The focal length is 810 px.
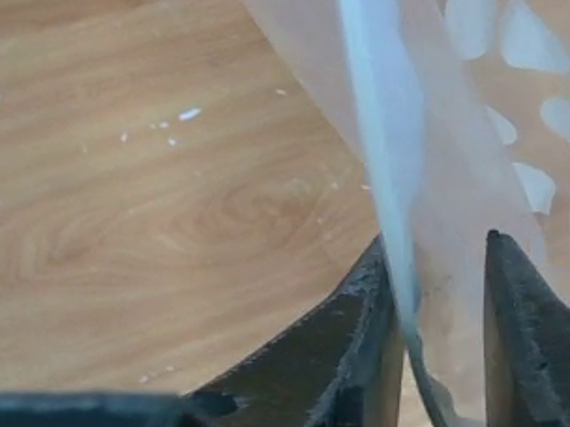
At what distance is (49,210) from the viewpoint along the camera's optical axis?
32.7 cm

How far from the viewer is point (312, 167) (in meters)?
0.347

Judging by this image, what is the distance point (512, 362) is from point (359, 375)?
0.055 feet

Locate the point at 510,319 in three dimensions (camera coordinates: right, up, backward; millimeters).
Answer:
(28, -13, -99)

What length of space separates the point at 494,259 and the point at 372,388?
50mm

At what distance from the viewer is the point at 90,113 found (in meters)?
0.332

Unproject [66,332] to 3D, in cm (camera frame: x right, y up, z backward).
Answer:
(-7.8, -4.3, -32.6)

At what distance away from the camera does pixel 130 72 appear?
0.335 m

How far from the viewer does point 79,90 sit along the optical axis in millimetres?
331

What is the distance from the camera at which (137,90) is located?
0.335m

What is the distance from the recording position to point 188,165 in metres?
0.338

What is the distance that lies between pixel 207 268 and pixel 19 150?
0.082 metres

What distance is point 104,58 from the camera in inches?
13.13

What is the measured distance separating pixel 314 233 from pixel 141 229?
6.8cm

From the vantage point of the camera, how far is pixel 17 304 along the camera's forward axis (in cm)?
32.4

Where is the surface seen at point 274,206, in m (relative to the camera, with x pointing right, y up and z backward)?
(-0.003, 0.003, -0.343)
